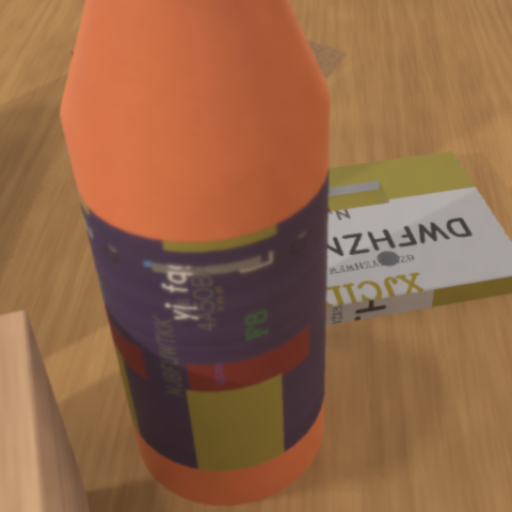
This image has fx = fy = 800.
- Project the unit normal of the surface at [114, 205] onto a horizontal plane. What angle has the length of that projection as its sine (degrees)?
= 90
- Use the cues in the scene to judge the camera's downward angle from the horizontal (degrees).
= 41
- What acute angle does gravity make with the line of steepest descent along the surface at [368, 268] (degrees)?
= 90
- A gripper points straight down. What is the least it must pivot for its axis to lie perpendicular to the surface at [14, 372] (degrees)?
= 0
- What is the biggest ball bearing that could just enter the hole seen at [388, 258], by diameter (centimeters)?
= 0.7
